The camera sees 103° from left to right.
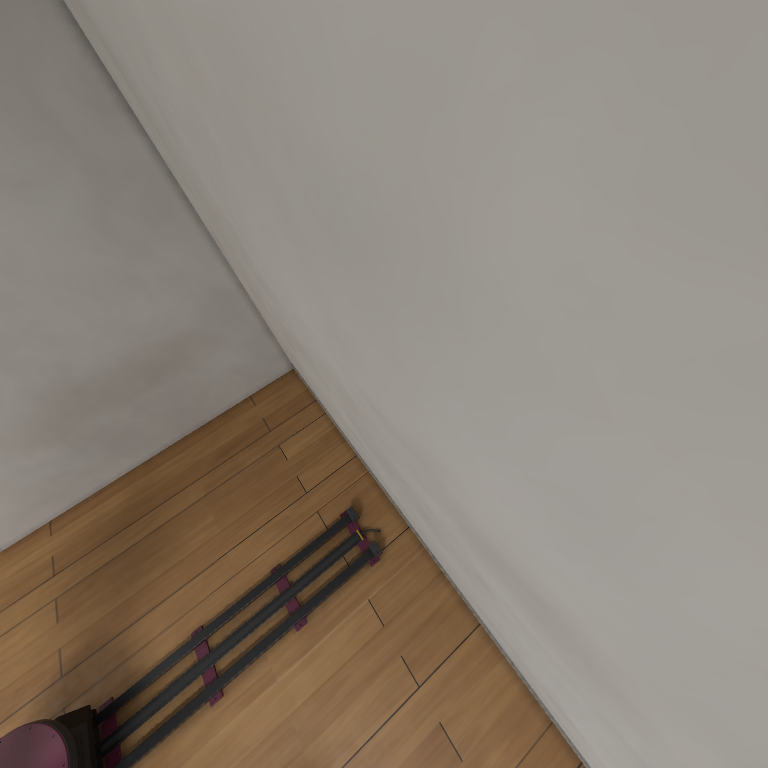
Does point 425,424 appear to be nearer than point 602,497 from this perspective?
No

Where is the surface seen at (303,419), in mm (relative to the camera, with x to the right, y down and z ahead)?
(-557, 246, 2095)

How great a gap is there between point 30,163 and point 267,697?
2.250 m

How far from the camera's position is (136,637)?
1.536 meters

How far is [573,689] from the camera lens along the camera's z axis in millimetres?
501

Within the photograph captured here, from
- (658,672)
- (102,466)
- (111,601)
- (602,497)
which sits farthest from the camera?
(102,466)

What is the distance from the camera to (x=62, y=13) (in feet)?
2.808

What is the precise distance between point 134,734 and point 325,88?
2.343m

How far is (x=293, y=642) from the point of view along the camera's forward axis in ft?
4.771

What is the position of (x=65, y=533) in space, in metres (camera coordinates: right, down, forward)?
(-1.955, 0.918, 1.860)

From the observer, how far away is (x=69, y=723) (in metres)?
1.256

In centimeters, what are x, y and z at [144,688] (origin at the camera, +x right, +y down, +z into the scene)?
(-110.7, 140.7, 140.0)

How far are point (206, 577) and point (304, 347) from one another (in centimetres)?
156.4

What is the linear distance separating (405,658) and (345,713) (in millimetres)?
323

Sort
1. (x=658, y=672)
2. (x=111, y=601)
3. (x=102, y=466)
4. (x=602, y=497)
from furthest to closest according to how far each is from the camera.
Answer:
1. (x=102, y=466)
2. (x=111, y=601)
3. (x=658, y=672)
4. (x=602, y=497)

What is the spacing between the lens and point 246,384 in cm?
216.2

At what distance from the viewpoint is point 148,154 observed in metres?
1.135

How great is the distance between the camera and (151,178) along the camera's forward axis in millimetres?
1182

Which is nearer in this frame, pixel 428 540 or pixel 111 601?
pixel 428 540

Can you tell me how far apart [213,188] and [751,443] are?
2.512 feet

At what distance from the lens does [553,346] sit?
0.119m

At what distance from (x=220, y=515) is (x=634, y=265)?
2181 mm

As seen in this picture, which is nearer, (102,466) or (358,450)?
(358,450)
